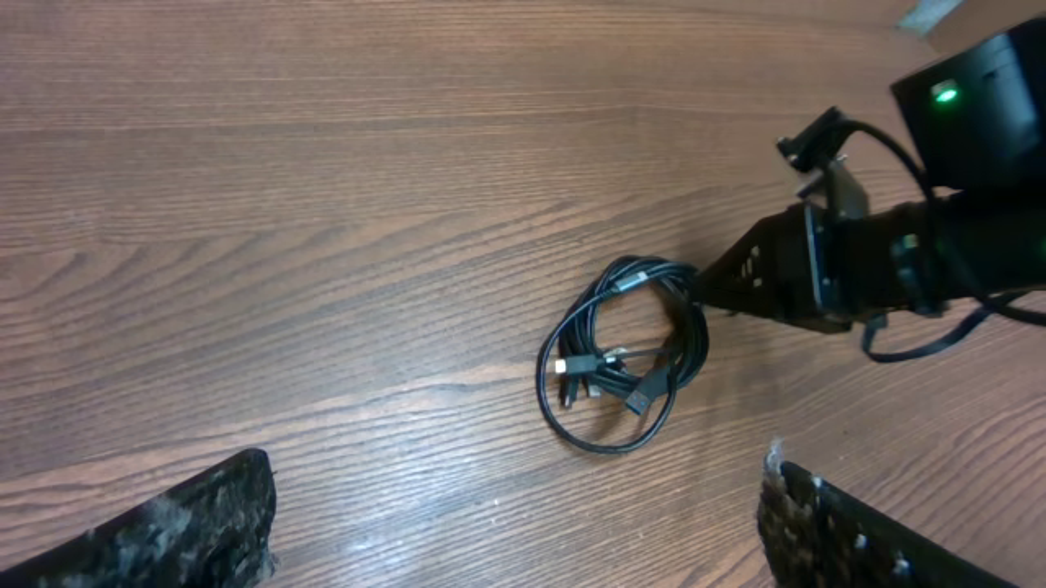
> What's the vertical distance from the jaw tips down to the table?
23.3 centimetres
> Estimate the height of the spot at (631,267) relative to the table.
2.6 centimetres
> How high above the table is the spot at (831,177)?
14.3 centimetres
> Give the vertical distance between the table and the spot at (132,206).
0.0 centimetres
